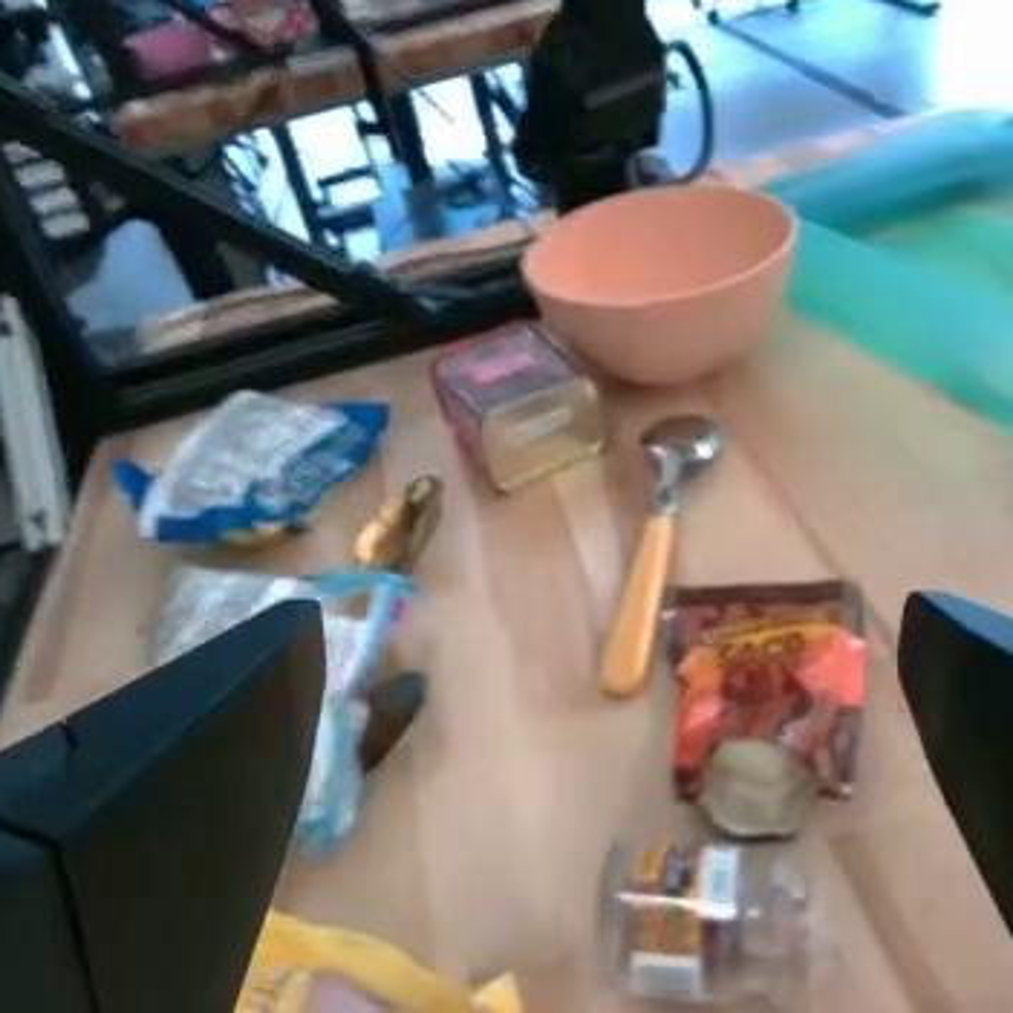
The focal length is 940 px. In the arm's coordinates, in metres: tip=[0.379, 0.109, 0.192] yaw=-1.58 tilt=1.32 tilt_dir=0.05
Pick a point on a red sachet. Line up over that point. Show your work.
Red sachet: pixel (766, 682)
Where the gripper would land: below the picture
Gap right in the picture ≈ 0.022 m
Gap up in the picture ≈ 0.149 m
Picture right, in the arm's axes = (cos(yaw), sin(yaw)) = (cos(-1.58), sin(-1.58)) = (-0.009, -1.000)
Picture up, in the arm's axes = (-sin(yaw), cos(yaw)) = (1.000, -0.009)
Move = gap right · picture right + gap up · picture up = 0.022 · (-0.009, -1.000) + 0.149 · (1.000, -0.009) = (0.149, -0.023) m
Target = tip + move = (0.379, 0.109) + (0.149, -0.023) = (0.528, 0.086) m
Distance to move = √(0.149² + (-0.023)²) = 0.151 m
Already lined up (within 0.02 m)? 0.151 ≥ 0.02, so no
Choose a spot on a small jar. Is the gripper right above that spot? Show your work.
Small jar: pixel (682, 904)
Where the gripper would land: below the picture
Gap right in the picture ≈ -0.015 m
Gap up in the picture ≈ 0.063 m
Picture right, in the arm's axes = (cos(yaw), sin(yaw)) = (cos(-1.58), sin(-1.58)) = (-0.009, -1.000)
Picture up, in the arm's axes = (-sin(yaw), cos(yaw)) = (1.000, -0.009)
Move = gap right · picture right + gap up · picture up = -0.015 · (-0.009, -1.000) + 0.063 · (1.000, -0.009) = (0.063, 0.014) m
Target = tip + move = (0.379, 0.109) + (0.063, 0.014) = (0.442, 0.123) m
Distance to move = √(0.063² + 0.014²) = 0.065 m
Lined up (within 0.02 m)? 0.065 ≥ 0.02, so no
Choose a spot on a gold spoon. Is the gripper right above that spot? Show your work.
Gold spoon: pixel (656, 538)
Where the gripper would land: below the picture
Gap right in the picture ≈ -0.008 m
Gap up in the picture ≈ 0.252 m
Picture right, in the arm's axes = (cos(yaw), sin(yaw)) = (cos(-1.58), sin(-1.58)) = (-0.009, -1.000)
Picture up, in the arm's axes = (-sin(yaw), cos(yaw)) = (1.000, -0.009)
Move = gap right · picture right + gap up · picture up = -0.008 · (-0.009, -1.000) + 0.252 · (1.000, -0.009) = (0.252, 0.006) m
Target = tip + move = (0.379, 0.109) + (0.252, 0.006) = (0.631, 0.115) m
Distance to move = √(0.252² + 0.006²) = 0.252 m
Lined up (within 0.02 m)? 0.252 ≥ 0.02, so no
